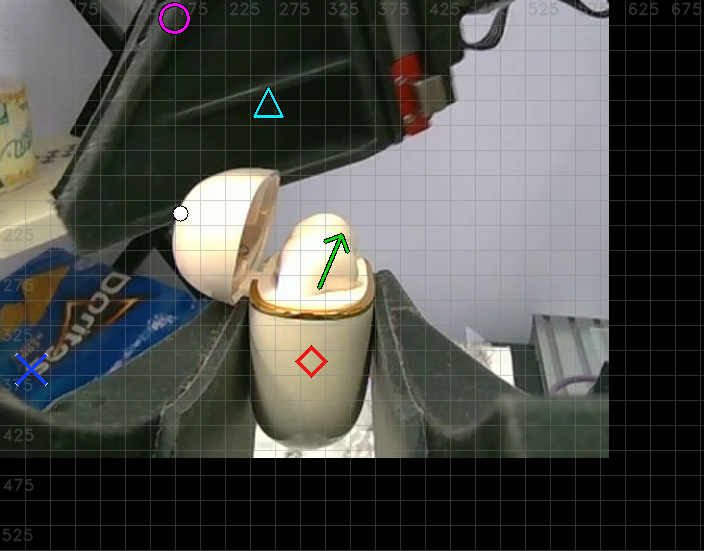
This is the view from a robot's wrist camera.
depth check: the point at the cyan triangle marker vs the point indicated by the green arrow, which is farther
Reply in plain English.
It would be the point at the cyan triangle marker.
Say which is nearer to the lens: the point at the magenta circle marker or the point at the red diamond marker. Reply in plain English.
The point at the red diamond marker is closer.
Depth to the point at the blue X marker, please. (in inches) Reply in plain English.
Roughly 24.8 inches from the viewpoint.
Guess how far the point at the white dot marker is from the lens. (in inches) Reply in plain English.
The depth is 4.5 inches.
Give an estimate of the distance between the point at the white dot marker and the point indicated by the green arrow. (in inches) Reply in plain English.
approx 1.2 inches
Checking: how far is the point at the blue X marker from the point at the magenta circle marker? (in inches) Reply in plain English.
approx 22.7 inches
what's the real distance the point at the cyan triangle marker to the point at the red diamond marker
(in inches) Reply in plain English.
Straight line: 2.8 inches.
